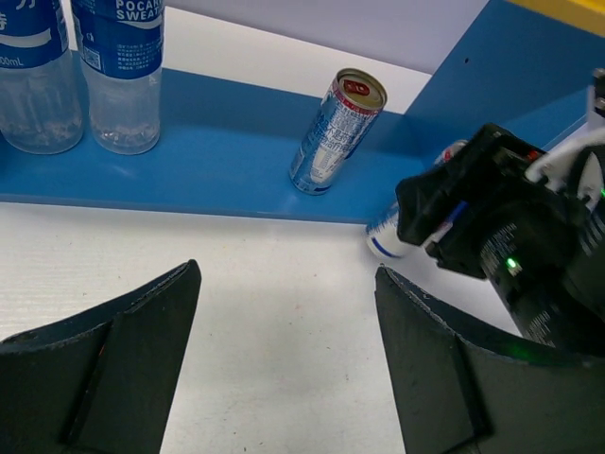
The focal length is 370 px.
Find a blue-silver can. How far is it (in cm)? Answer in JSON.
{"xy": [354, 101], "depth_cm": 32.0}
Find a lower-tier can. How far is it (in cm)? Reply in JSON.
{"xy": [383, 241], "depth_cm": 37.1}
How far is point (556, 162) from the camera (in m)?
0.21
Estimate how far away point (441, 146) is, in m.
0.49
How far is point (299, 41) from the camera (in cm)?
58.6
